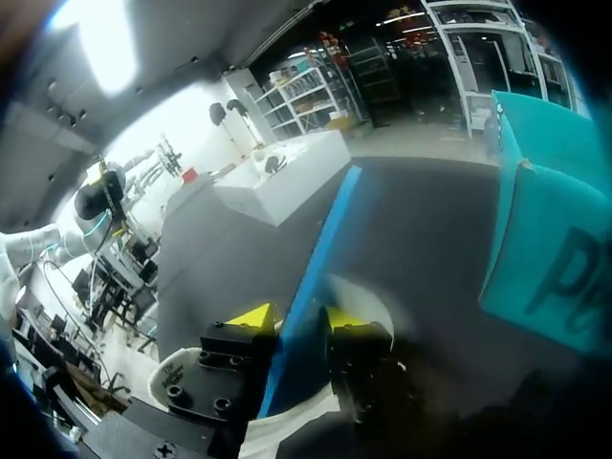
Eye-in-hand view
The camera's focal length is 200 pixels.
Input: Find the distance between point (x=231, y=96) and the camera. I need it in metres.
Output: Around 3.920 m.
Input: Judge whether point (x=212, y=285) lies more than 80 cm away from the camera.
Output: no
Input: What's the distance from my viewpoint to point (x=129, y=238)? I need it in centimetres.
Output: Estimated at 269.0 cm.
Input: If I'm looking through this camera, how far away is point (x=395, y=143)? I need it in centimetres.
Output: Close to 230.3 cm.
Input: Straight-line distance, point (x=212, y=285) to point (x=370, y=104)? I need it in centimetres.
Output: Roughly 436.2 cm.
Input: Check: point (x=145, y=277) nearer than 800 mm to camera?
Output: no
